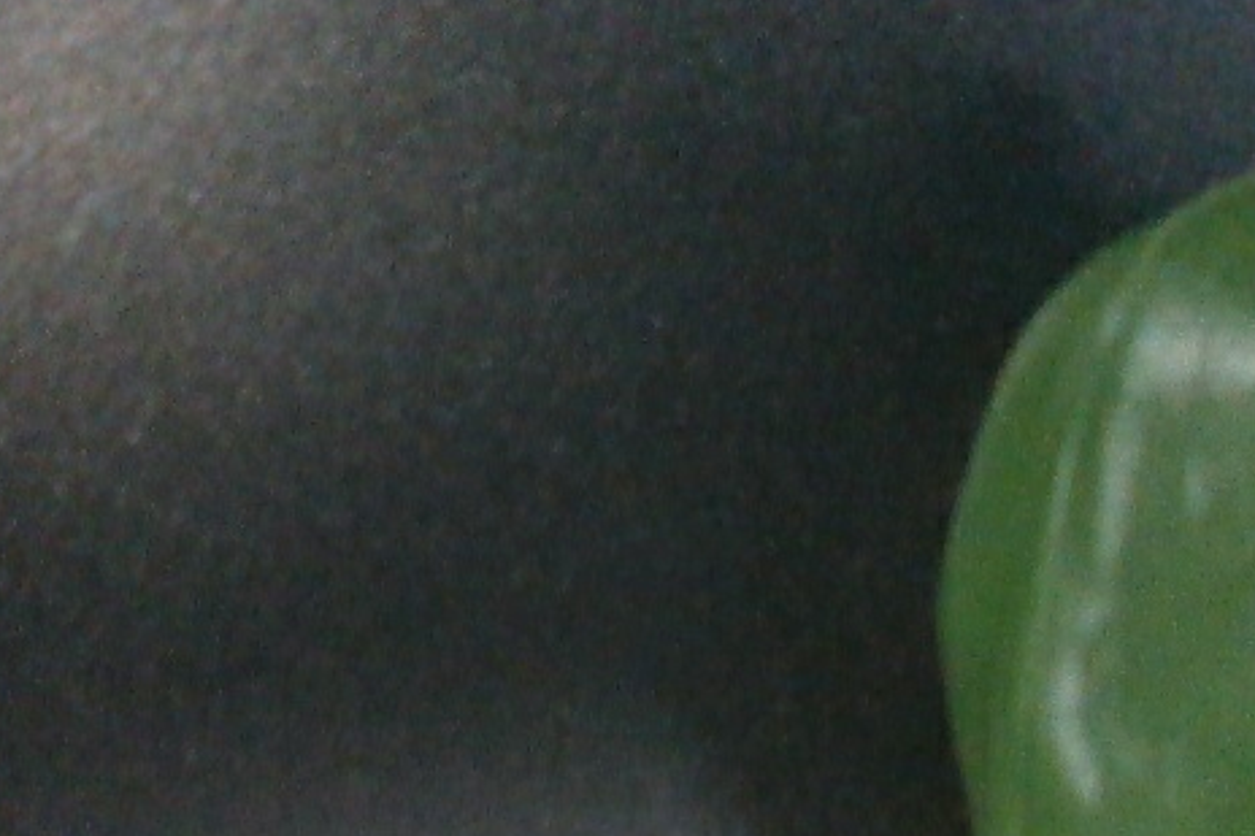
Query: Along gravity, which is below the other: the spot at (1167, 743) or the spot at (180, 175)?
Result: It's the spot at (180, 175).
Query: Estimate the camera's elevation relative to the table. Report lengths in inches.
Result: The camera is at 4 inches.
